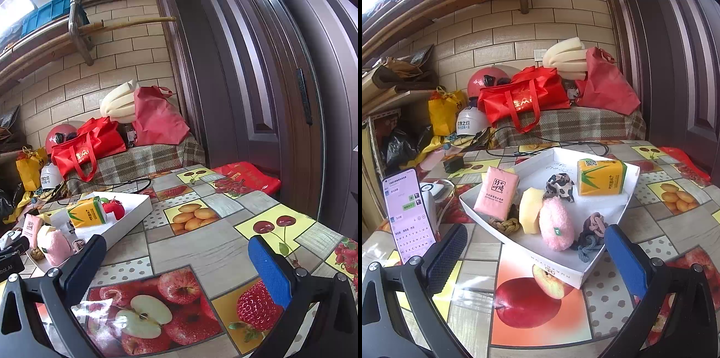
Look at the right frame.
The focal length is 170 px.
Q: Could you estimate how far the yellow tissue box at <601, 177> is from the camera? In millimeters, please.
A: ~233 mm.
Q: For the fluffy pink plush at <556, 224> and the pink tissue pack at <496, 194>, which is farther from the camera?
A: The pink tissue pack.
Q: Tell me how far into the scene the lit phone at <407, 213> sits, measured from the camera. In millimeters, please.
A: ~192 mm.
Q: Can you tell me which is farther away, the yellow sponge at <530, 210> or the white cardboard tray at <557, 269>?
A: The yellow sponge.
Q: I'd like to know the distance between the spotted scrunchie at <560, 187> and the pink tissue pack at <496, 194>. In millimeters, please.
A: ~117 mm.
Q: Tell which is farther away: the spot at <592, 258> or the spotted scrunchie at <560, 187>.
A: The spotted scrunchie at <560, 187>.
